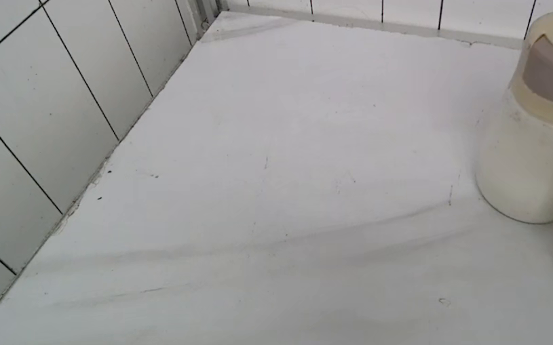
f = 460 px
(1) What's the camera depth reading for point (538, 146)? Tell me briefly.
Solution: I'd estimate 9.1 inches.
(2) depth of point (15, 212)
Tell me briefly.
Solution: The camera is 14.4 inches from point (15, 212).
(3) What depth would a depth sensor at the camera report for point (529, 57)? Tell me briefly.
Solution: The depth is 8.5 inches.
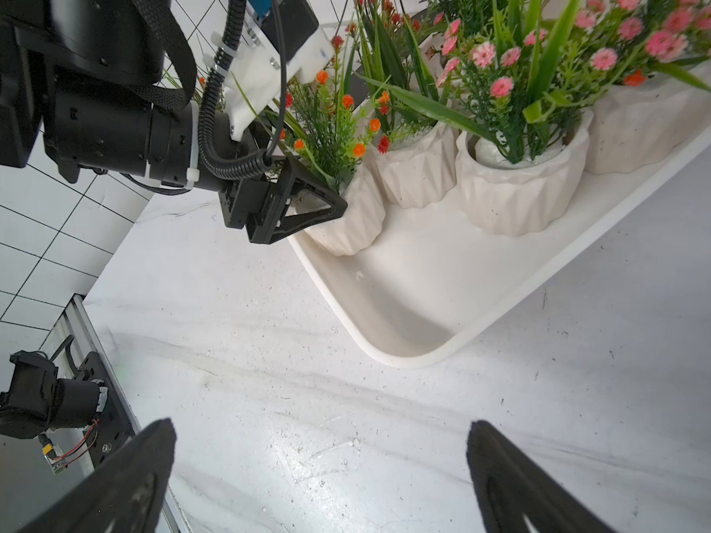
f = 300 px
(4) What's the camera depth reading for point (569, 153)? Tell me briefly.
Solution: I'd estimate 8.9 inches.
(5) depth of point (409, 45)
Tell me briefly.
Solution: The camera is 10.2 inches from point (409, 45).
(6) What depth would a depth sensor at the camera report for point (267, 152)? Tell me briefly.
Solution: The depth is 7.4 inches.
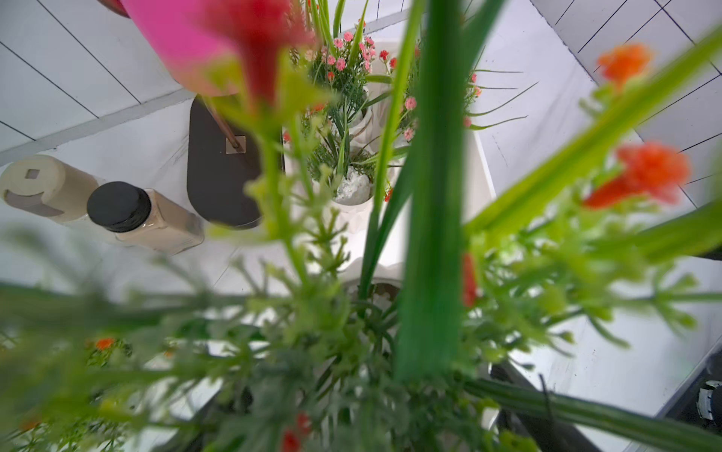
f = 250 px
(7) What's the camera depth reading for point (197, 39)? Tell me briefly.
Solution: I'd estimate 6.7 inches.
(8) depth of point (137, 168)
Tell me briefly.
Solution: The camera is 13.3 inches from point (137, 168).
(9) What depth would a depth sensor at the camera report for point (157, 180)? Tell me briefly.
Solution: The depth is 13.3 inches.
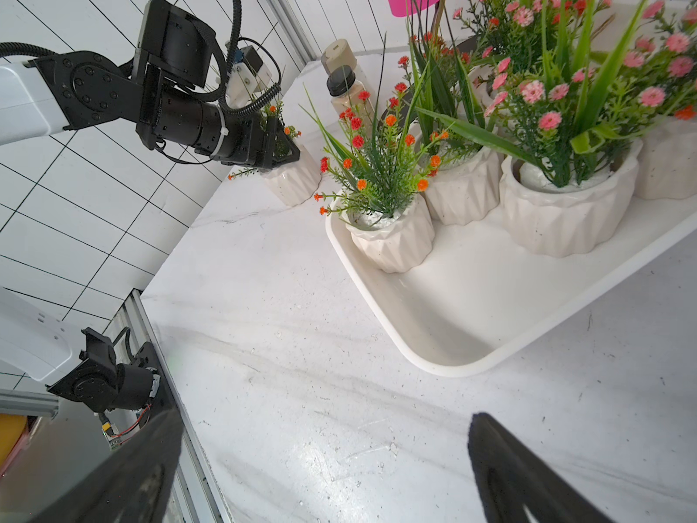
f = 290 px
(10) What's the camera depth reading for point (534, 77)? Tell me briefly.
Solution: I'd estimate 7.8 inches.
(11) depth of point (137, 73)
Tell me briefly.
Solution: The camera is 11.0 inches from point (137, 73).
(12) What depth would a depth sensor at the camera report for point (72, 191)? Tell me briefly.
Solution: The depth is 21.9 inches.
